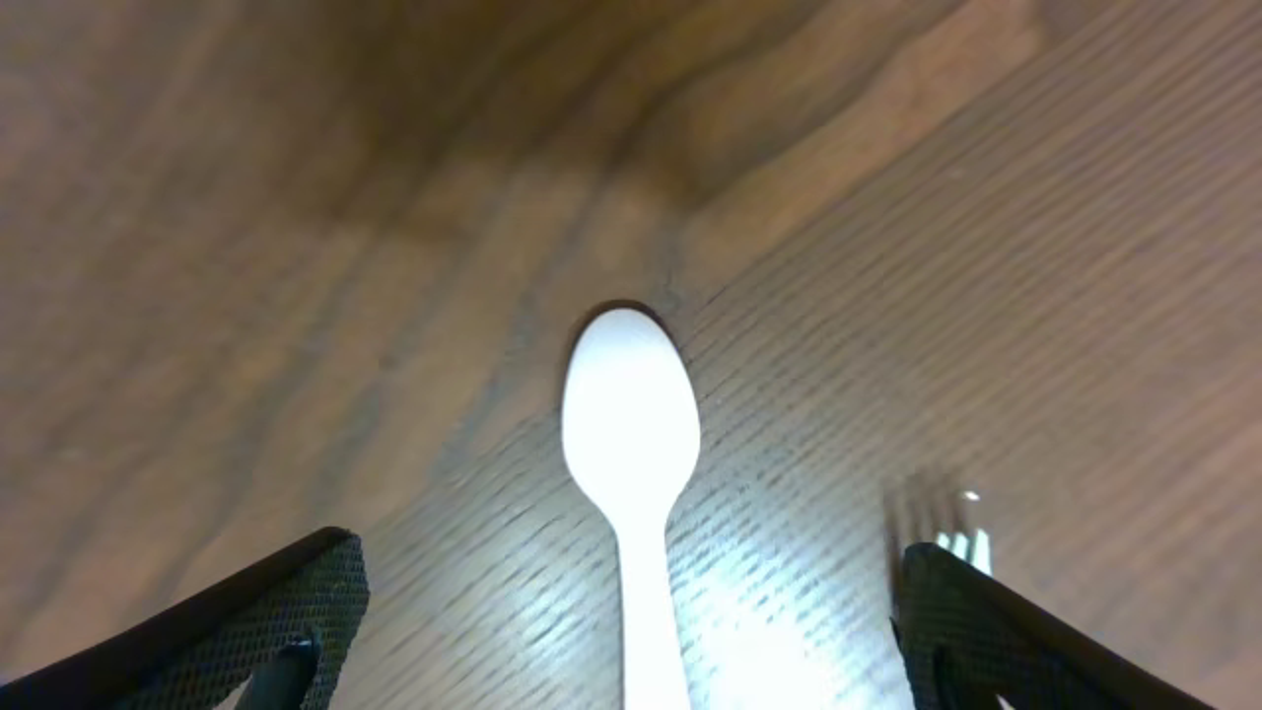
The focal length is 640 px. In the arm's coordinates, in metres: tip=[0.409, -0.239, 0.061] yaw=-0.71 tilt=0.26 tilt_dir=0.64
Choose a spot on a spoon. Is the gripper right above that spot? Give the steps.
Spoon: at (628, 405)
Where the gripper would land: (611, 446)
Gap right in the picture ≈ 0.004 m
Gap up in the picture ≈ 0.010 m
Picture right, in the arm's axes = (cos(yaw), sin(yaw)) = (cos(-0.71), sin(-0.71)) = (0.758, -0.652)
Picture up, in the arm's axes = (-sin(yaw), cos(yaw)) = (0.652, 0.758)
Move = gap right × picture right + gap up × picture up = 0.004 × (0.758, -0.652) + 0.010 × (0.652, 0.758) = (0.010, 0.005) m
Goal = tip + move = (0.409, -0.239) + (0.010, 0.005) = (0.419, -0.234) m
Distance to move = √(0.010² + 0.005²) = 0.011 m
Lined up (within 0.02 m)? 0.011 < 0.02, so yes
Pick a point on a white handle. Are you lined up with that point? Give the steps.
White handle: at (641, 673)
Where the gripper would land: (611, 446)
Gap right in the picture ≈ 0.008 m
Gap up in the picture ≈ -0.068 m
Picture right, in the arm's axes = (cos(yaw), sin(yaw)) = (cos(-0.71), sin(-0.71)) = (0.758, -0.652)
Picture up, in the arm's axes = (-sin(yaw), cos(yaw)) = (0.652, 0.758)
Move = gap right × picture right + gap up × picture up = 0.008 × (0.758, -0.652) + (-0.068) × (0.652, 0.758) = (-0.038, -0.057) m
Goal = tip + move = (0.409, -0.239) + (-0.038, -0.057) = (0.371, -0.296) m
Distance to move = √((-0.038)² + (-0.057)²) = 0.069 m
Lined up (within 0.02 m)? 0.069 ≥ 0.02, so no
